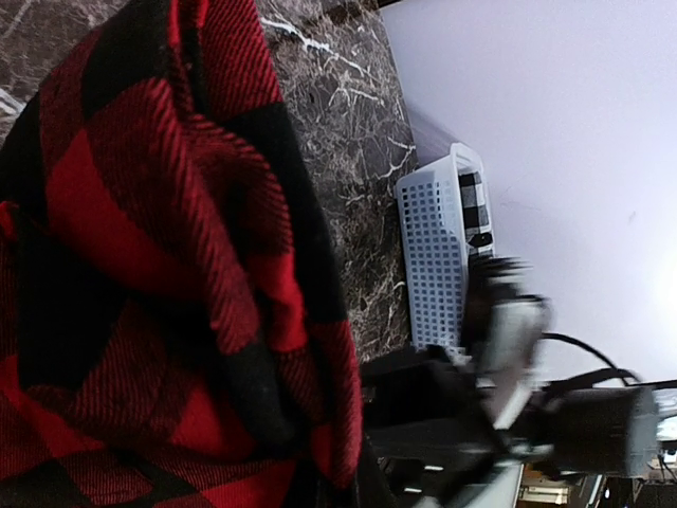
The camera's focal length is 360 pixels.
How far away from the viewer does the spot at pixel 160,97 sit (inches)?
The depth is 2.1 inches.

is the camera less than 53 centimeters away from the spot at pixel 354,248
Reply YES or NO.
YES.

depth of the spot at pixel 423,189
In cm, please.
47.8 centimeters or so.

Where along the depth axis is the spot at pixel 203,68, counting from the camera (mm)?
I'd estimate 60 millimeters.

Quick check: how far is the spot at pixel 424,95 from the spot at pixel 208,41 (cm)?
About 69.2 centimeters apart.

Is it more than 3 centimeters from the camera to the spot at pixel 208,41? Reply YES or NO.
YES.

